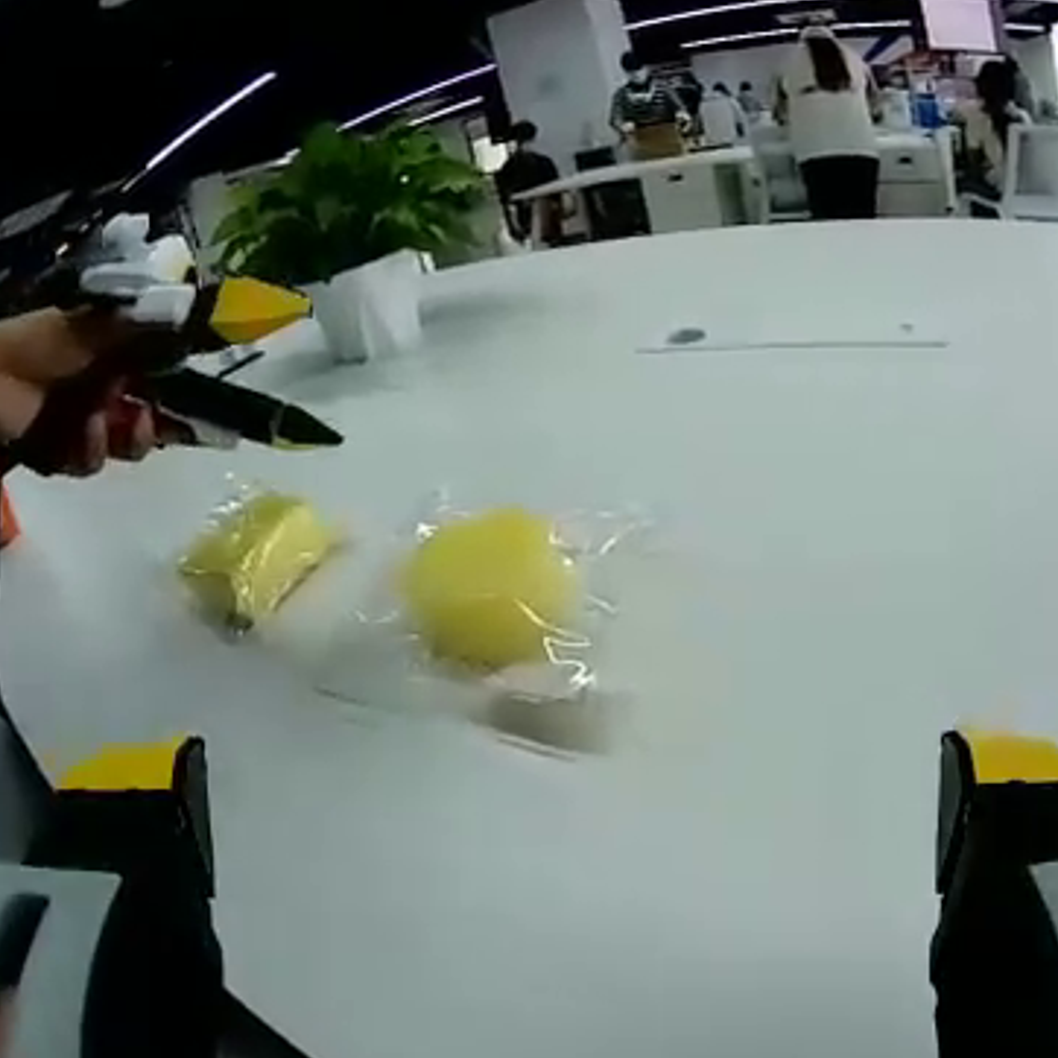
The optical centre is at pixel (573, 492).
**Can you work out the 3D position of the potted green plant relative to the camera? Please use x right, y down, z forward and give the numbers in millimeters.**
(-286, -307, 670)

